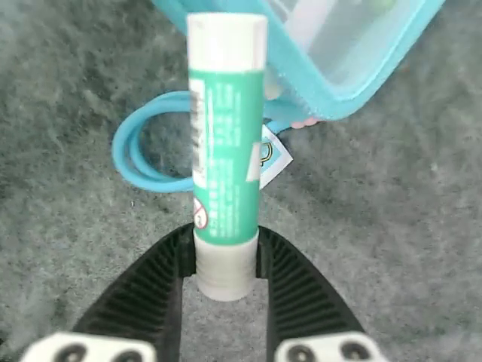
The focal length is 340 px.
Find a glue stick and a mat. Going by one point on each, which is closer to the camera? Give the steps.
Glue stick: at (227, 144), depth ≈ 9.5 cm
Mat: at (392, 250), depth ≈ 19.4 cm
Comparison: 9.5 < 19.4
Answer: glue stick
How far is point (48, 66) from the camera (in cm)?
15.8
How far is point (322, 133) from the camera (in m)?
0.173
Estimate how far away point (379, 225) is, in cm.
18.9
